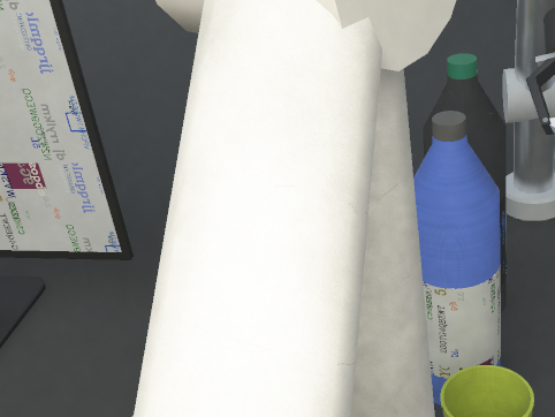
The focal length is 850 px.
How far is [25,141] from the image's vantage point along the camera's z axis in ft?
3.12

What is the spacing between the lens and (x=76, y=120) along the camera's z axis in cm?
92.1

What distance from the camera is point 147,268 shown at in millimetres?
1177

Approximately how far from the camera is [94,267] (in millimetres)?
1199

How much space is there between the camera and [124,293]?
1.14 metres

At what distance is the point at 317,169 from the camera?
0.909 ft

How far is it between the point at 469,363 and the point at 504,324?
0.500 feet

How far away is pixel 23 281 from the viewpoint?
1176mm

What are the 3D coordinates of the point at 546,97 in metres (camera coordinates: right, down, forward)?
(0.338, -0.140, 1.052)

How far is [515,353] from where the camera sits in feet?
3.04

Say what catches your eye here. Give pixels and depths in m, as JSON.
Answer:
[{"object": "bottle", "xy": [458, 252], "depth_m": 0.770}]

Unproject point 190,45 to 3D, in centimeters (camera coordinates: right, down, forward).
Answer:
(-19.2, -36.3, 191.8)
